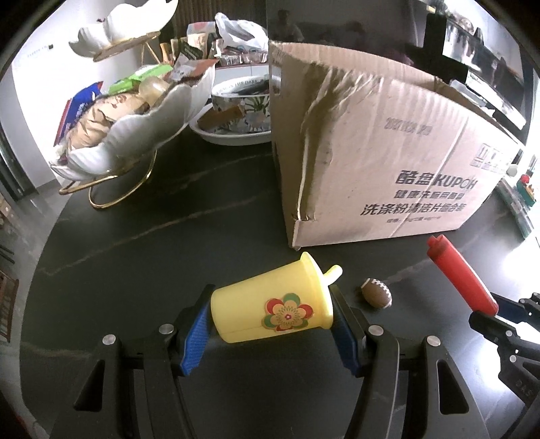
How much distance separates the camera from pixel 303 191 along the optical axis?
126mm

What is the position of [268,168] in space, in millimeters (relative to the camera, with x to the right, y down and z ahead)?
(-3, -86, 257)

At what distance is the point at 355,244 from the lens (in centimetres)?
19.0

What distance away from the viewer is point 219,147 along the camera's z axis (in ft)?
0.959

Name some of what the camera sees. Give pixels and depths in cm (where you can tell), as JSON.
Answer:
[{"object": "red tube", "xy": [460, 274]}, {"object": "open cardboard box", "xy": [378, 161], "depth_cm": 10.4}, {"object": "floral bowl", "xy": [245, 110], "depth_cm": 25.9}, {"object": "yellow toy cup", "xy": [273, 307], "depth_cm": 9.0}, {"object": "football", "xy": [376, 292], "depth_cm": 14.6}, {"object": "dark table", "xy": [142, 242], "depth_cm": 19.9}]

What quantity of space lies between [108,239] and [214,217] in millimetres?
145

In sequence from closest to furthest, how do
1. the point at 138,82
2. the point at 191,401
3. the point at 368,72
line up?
the point at 368,72 < the point at 191,401 < the point at 138,82

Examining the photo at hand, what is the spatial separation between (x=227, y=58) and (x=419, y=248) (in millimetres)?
1289

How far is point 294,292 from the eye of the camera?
90 mm

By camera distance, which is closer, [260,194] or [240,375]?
[240,375]

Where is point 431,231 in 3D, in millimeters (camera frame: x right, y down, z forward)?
(183, -5, 186)

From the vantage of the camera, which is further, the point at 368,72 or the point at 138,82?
the point at 138,82

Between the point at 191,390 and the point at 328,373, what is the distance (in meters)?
0.106

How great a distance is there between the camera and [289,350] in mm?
141

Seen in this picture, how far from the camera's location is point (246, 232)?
0.664 ft

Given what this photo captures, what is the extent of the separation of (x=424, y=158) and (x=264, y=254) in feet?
0.497

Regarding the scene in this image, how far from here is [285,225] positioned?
0.204 meters

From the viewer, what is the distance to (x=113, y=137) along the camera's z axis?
0.137m
